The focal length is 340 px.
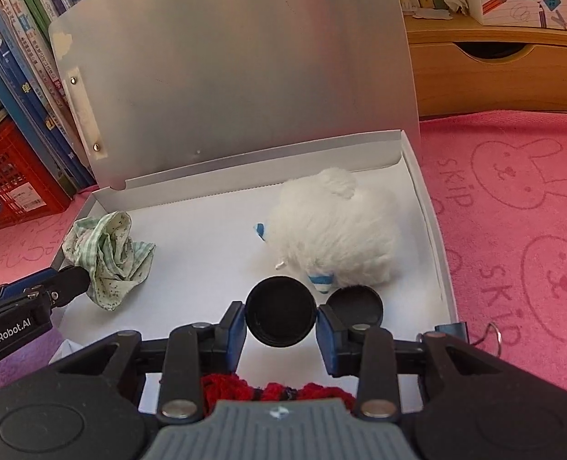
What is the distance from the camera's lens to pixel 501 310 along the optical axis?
0.164 m

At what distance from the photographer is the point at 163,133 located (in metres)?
0.288

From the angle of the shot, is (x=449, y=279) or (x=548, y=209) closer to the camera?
(x=449, y=279)

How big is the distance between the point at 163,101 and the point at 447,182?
245mm

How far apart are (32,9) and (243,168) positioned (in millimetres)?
291

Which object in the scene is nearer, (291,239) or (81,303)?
(291,239)

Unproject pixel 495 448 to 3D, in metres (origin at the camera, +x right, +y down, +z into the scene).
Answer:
(0.036, 0.037, 0.040)

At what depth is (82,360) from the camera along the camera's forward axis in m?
0.071

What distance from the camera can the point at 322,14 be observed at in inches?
8.32

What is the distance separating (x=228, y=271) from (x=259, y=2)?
201mm

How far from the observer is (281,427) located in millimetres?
52

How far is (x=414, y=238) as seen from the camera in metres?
0.198

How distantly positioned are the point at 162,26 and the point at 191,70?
49mm

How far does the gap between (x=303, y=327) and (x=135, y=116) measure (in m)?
0.251

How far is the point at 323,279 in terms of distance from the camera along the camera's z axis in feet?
0.621

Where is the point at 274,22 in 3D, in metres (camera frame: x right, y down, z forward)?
(-0.007, -0.156, 0.222)

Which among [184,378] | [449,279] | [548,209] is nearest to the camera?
[184,378]

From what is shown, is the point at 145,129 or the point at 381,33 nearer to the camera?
the point at 381,33

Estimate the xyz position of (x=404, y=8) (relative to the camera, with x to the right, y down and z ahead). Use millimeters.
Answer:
(113, -206, 254)

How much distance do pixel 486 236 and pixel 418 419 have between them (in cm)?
18.3

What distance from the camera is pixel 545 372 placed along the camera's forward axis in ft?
0.430

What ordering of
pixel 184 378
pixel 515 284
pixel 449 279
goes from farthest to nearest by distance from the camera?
1. pixel 515 284
2. pixel 449 279
3. pixel 184 378

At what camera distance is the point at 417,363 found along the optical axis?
0.276 ft
